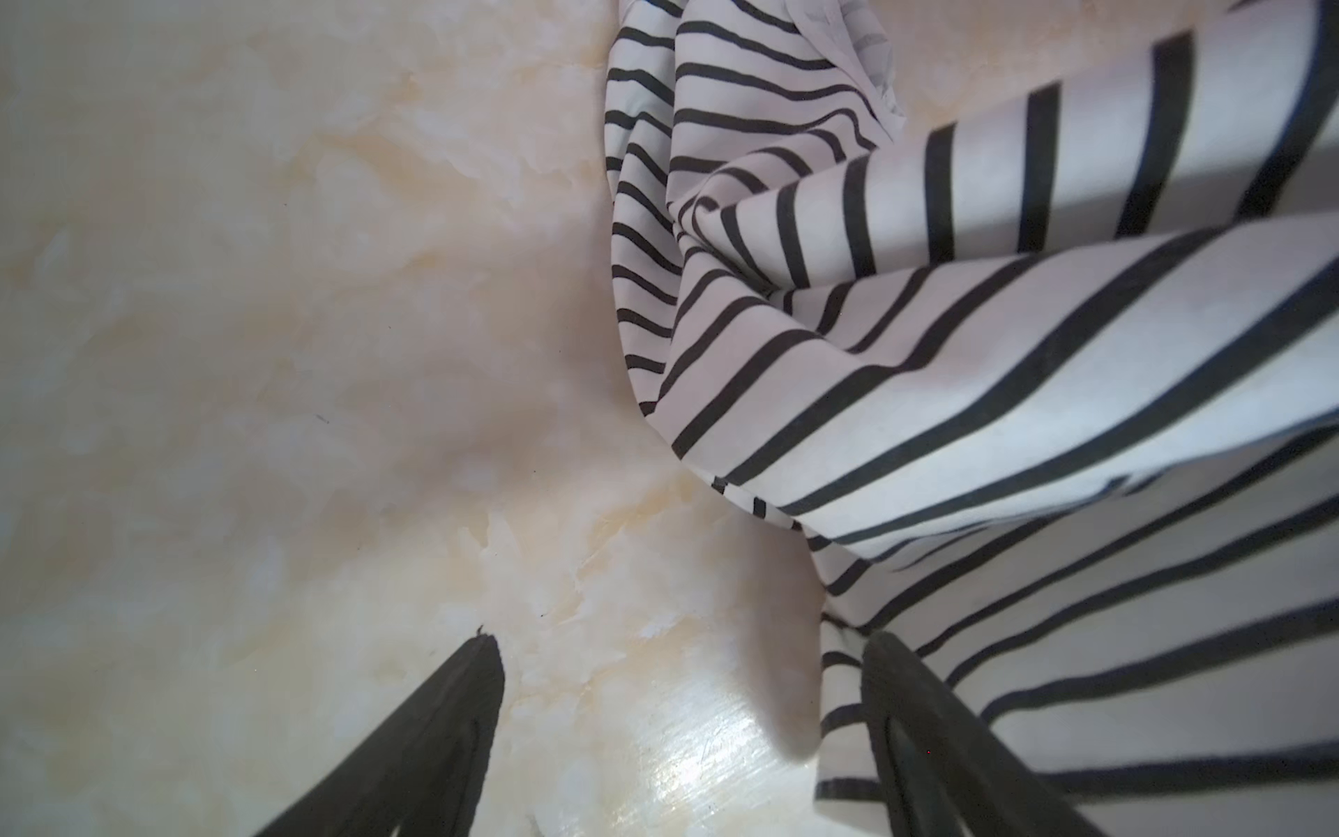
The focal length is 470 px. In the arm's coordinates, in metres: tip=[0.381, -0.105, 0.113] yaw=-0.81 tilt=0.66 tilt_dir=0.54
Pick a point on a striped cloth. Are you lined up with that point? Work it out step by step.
Striped cloth: at (1020, 463)
Spot straight below the gripper: (628, 579)
Offset right in the image ≈ 0.071 m
Offset up in the image ≈ 0.039 m
Image right, in the arm's axes = (cos(yaw), sin(yaw)) = (cos(-0.81), sin(-0.81)) = (0.689, -0.724)
Image up, in the arm's axes = (-sin(yaw), cos(yaw)) = (0.724, 0.689)
Move = offset right × image right + offset up × image up = 0.071 × (0.689, -0.724) + 0.039 × (0.724, 0.689) = (0.077, -0.025) m
New position = tip + move = (0.381, -0.105) + (0.077, -0.025) = (0.458, -0.130) m
Length of the move = √(0.077² + (-0.025)²) = 0.081 m
Lined up (within 0.02 m)? 0.081 ≥ 0.02, so no
